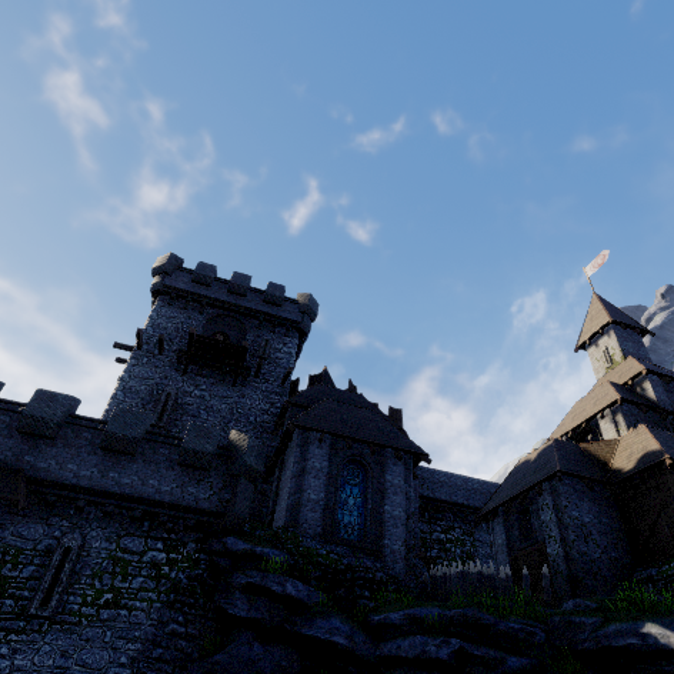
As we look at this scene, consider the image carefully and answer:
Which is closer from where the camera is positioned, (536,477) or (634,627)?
(634,627)

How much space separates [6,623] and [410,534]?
14976mm

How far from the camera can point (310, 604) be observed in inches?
622

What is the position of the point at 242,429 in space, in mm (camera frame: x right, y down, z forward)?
(-5610, 5542, 26946)

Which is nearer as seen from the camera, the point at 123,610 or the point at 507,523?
the point at 123,610

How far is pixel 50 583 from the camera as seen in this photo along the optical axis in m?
15.2

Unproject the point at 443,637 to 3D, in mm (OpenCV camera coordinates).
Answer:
(3144, 8895, 12998)

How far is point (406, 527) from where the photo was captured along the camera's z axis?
20169 mm

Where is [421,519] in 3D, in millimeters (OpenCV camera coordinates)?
(6524, 14023, 34208)

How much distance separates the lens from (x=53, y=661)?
14036 millimetres

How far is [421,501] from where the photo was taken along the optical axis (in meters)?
34.7

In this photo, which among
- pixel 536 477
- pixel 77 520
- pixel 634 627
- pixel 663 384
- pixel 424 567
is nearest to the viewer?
pixel 634 627

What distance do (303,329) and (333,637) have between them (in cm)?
2109

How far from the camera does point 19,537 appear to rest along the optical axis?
51.9 feet

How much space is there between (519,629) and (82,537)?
1509 cm

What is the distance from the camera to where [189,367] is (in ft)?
93.3

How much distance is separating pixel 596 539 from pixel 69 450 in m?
22.2

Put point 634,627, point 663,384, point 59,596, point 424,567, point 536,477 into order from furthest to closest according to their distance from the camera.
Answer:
1. point 663,384
2. point 424,567
3. point 536,477
4. point 59,596
5. point 634,627

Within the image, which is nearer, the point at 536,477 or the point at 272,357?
the point at 536,477

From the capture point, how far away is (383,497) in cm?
2076

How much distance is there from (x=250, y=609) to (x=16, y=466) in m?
10.1

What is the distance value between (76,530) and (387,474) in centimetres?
1286

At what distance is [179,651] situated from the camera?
15035 millimetres
